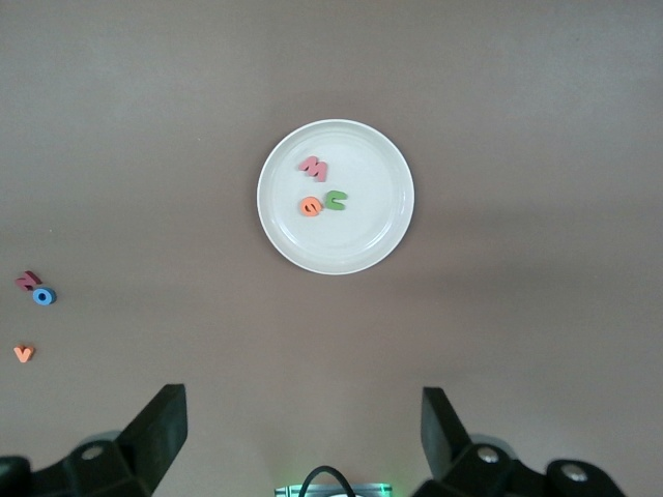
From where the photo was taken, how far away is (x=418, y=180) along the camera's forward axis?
0.526 meters

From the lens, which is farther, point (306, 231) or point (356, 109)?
point (306, 231)

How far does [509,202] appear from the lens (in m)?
0.536

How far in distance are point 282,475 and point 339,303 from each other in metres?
0.323

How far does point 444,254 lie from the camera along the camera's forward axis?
0.554 metres

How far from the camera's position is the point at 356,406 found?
62.2 cm

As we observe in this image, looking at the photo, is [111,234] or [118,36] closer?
[118,36]

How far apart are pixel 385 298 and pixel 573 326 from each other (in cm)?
28.4

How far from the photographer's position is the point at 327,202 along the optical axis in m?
0.524

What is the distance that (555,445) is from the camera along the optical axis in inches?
25.54

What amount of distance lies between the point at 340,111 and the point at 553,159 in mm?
286

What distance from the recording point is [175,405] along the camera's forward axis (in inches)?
5.50

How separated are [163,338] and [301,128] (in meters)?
0.361

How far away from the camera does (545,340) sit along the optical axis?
59.4cm

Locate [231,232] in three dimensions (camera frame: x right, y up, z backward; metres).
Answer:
(-0.138, 0.024, -0.541)

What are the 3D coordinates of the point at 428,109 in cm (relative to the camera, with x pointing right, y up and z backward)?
(11.8, 17.7, -50.1)

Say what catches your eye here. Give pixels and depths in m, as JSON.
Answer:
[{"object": "beige plate", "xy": [362, 244], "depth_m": 0.541}]

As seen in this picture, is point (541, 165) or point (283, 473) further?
point (283, 473)
